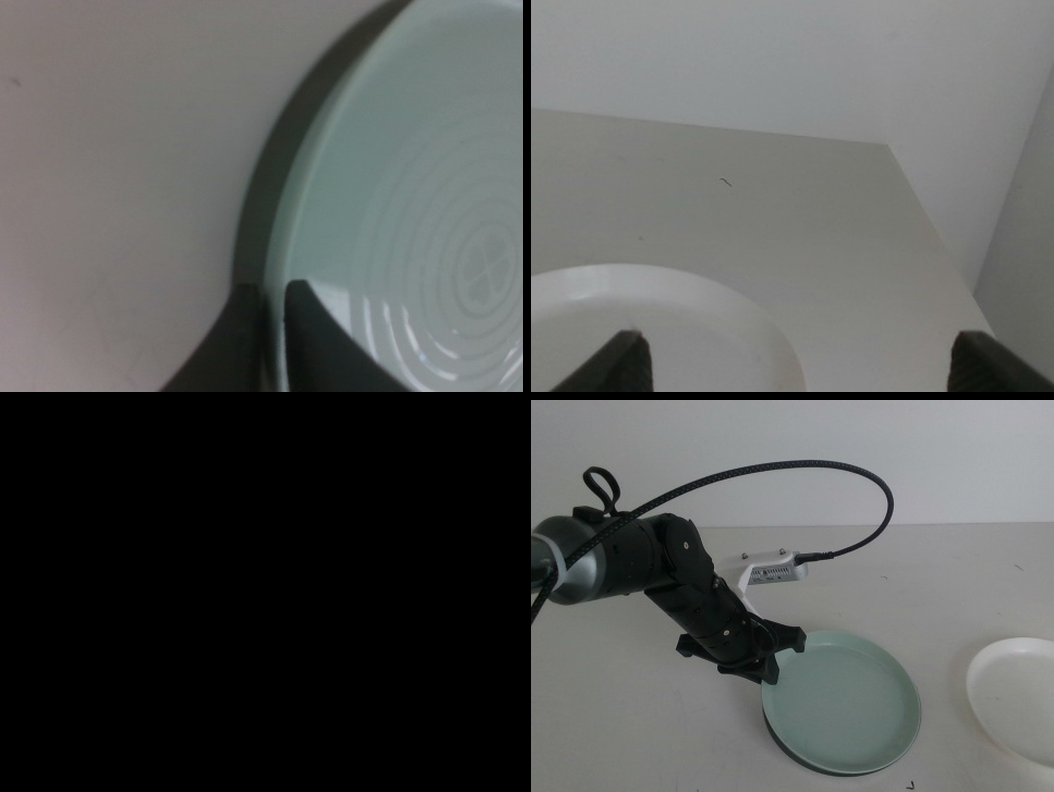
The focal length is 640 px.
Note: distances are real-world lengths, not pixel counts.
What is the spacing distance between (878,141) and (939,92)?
0.08 meters

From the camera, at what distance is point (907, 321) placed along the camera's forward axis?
40.7cm

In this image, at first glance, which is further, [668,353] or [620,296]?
[620,296]

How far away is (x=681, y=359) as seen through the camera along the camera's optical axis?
34.4 centimetres

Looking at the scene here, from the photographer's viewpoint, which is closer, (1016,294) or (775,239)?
(775,239)

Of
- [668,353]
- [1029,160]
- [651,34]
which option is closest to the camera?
[668,353]

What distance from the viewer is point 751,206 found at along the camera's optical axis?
508mm

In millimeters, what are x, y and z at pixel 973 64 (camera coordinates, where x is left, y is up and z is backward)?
(-176, 128, -634)

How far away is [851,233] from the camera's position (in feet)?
1.63

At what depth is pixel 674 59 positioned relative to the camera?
0.59 m

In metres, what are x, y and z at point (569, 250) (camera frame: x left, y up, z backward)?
(0.147, -0.036, -0.419)

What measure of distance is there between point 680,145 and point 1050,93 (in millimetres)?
366

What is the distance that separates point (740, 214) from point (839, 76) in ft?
0.66

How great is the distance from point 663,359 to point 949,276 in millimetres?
221

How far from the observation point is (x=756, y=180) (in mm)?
550

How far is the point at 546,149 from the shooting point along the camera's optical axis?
0.54m

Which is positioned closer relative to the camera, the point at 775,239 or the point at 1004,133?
the point at 775,239

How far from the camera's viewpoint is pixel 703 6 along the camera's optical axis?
574mm

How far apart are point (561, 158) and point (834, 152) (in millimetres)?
255

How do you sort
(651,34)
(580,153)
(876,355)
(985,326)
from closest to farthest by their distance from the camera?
1. (876,355)
2. (985,326)
3. (580,153)
4. (651,34)

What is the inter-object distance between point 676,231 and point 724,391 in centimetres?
15.8

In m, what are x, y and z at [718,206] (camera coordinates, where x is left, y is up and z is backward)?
(0.058, -0.008, -0.500)

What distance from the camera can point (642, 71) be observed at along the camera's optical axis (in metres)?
0.60
